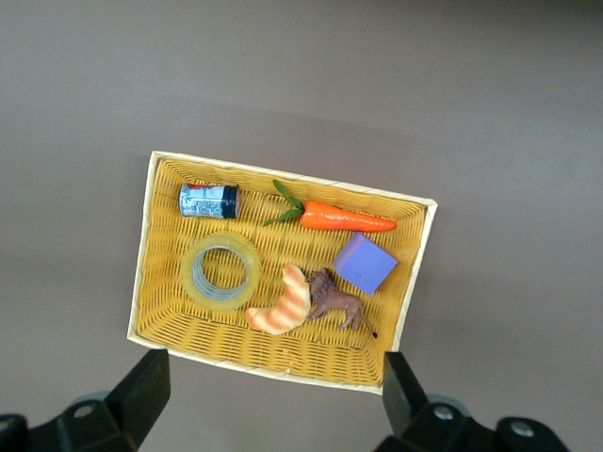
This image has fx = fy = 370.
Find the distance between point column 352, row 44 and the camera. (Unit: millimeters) Around 518 mm
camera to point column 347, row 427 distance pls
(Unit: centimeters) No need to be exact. Around 60 cm
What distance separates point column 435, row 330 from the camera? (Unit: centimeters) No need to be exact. Around 57 cm
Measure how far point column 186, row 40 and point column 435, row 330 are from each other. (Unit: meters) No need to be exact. Around 0.58 m
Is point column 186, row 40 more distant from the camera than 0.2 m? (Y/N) Y
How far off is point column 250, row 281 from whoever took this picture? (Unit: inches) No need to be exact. Around 20 in
